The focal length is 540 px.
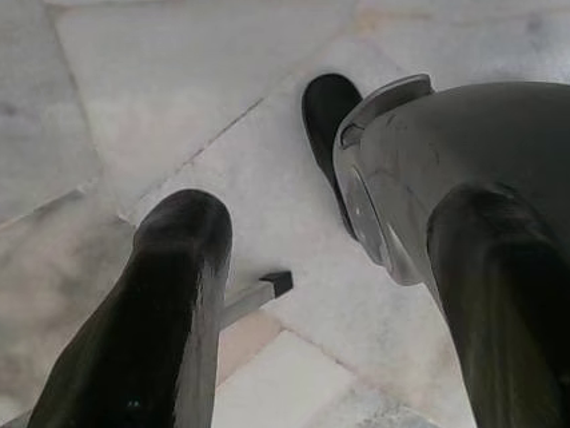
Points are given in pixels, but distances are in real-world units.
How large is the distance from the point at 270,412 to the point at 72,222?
31.6 cm

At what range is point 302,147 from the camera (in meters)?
0.580

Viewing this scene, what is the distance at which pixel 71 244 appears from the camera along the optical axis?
1.972ft

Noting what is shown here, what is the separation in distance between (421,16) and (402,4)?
0.92 inches

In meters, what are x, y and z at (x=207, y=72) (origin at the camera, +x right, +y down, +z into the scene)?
(-0.081, -0.148, 0.563)

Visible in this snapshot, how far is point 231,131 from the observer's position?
577 millimetres

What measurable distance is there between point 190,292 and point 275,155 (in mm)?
517

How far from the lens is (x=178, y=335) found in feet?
0.209

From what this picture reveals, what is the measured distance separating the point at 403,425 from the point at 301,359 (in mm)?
152

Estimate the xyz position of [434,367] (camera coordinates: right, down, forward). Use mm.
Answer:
(175, 179, 632)

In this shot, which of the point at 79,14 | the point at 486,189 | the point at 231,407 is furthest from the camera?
the point at 231,407

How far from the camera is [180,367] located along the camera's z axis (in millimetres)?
62

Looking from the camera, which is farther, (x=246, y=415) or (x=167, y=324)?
(x=246, y=415)

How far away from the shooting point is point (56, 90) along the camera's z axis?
0.567 m

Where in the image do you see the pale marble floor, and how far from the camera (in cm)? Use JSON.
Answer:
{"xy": [64, 71], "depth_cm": 56.3}

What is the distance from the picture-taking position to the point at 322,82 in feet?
1.827

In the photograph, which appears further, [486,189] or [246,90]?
[246,90]

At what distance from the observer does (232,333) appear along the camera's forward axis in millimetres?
625
